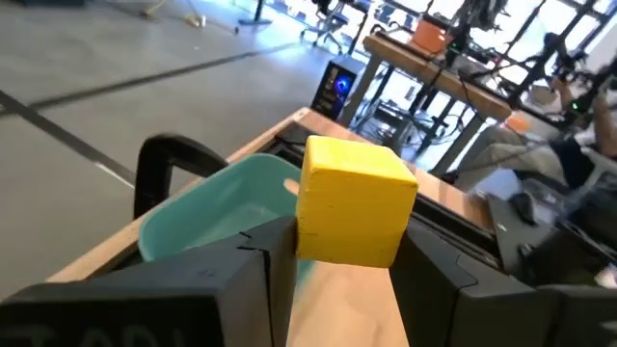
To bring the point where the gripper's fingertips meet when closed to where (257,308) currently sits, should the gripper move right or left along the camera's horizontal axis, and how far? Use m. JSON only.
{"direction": "left", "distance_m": 0.020}

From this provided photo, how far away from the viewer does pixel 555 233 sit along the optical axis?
0.362 m

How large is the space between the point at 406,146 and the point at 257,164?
251.5 centimetres

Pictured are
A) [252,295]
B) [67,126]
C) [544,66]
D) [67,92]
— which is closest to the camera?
[252,295]

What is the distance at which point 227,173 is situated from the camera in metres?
0.256

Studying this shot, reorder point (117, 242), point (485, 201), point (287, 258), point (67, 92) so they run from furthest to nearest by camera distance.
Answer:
point (67, 92)
point (485, 201)
point (117, 242)
point (287, 258)

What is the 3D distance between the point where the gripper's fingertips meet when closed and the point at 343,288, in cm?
19.0

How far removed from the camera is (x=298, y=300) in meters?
0.254

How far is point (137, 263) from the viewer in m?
0.211

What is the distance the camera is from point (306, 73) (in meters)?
3.333

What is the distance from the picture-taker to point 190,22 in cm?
326.8

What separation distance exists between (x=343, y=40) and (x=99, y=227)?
12.506 ft

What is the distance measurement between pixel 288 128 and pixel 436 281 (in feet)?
1.229

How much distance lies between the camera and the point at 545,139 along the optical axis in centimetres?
185.8

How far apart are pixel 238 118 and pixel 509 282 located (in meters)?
2.184

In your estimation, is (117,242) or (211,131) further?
(211,131)

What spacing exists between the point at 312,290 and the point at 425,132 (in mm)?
2716

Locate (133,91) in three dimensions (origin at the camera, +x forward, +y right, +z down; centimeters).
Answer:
(194.1, -111.5, -53.8)

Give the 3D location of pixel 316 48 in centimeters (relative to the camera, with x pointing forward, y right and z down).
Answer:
(426.7, 6.8, -175.6)

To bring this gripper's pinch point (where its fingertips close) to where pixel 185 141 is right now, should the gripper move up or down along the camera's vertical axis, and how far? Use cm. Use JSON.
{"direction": "up", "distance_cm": 5.1}

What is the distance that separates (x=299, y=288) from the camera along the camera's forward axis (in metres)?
0.258

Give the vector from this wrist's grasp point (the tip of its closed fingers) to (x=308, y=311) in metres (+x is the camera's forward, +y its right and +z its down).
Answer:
(0.140, -0.013, 0.089)

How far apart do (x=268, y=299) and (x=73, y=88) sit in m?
2.222

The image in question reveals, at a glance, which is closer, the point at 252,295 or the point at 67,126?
the point at 252,295

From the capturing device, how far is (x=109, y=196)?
50.08 inches

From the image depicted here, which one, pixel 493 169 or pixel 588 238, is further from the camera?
pixel 493 169

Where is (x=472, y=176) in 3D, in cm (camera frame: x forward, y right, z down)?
(201.7, 104.5, 0.0)
